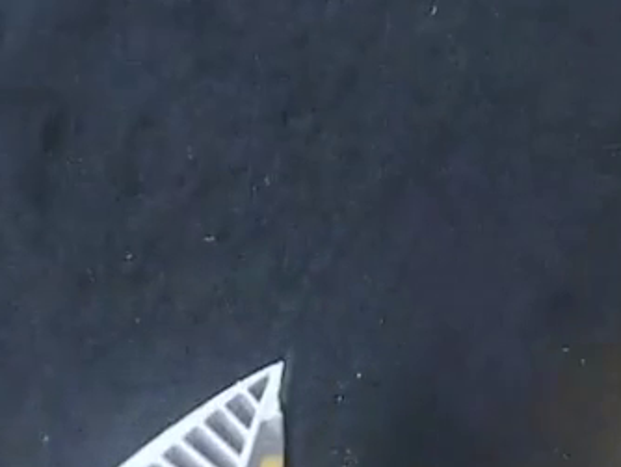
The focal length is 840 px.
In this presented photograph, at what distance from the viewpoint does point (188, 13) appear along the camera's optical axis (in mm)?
217

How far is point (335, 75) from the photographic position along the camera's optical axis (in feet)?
0.708

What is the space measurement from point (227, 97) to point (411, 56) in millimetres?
49

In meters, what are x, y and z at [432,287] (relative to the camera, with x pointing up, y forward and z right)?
(-0.013, 0.201, 0.029)

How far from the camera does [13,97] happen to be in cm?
20.4

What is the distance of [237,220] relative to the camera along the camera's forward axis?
0.657ft

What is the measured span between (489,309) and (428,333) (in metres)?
0.017

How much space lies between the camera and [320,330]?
19.5 cm

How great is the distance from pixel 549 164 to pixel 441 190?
30 mm

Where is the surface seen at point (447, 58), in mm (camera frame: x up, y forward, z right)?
(46, 221, 36)

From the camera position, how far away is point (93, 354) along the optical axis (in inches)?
7.41

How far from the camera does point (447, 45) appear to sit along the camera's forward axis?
0.730ft

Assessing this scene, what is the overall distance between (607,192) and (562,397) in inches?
2.18

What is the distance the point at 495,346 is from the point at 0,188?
0.389ft

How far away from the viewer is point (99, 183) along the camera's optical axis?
200 mm

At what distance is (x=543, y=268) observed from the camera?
20.5 cm

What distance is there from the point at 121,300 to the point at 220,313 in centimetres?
2.2

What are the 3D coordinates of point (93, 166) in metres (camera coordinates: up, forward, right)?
(0.015, 0.201, -0.049)
